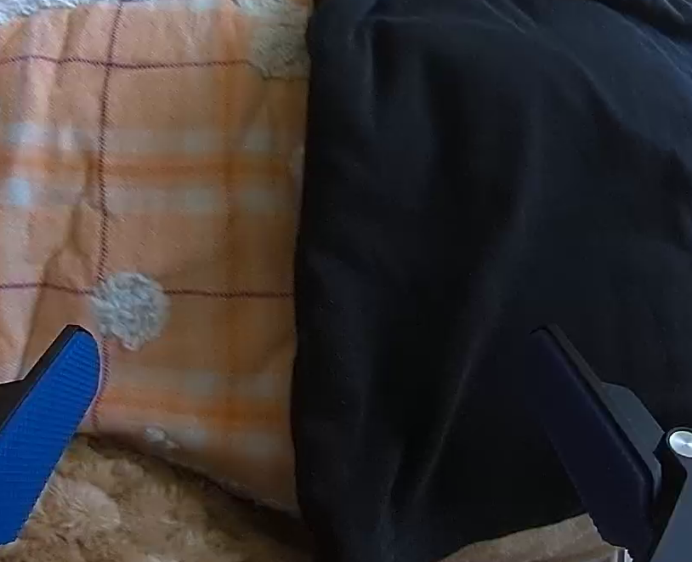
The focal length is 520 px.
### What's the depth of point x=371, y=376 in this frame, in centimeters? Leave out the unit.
15

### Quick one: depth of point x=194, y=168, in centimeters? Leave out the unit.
15

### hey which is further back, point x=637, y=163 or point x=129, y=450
point x=637, y=163

